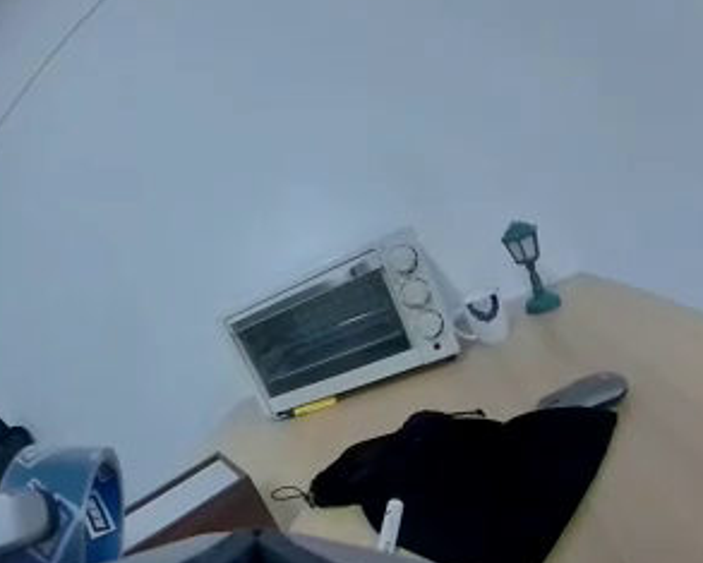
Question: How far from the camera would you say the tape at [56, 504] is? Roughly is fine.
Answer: 98 mm

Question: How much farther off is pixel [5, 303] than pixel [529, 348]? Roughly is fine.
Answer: 453 mm

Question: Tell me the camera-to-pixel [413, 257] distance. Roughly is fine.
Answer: 653 mm

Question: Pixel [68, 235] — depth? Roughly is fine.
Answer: 1005 mm

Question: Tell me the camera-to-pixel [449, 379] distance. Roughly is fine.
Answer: 628 mm

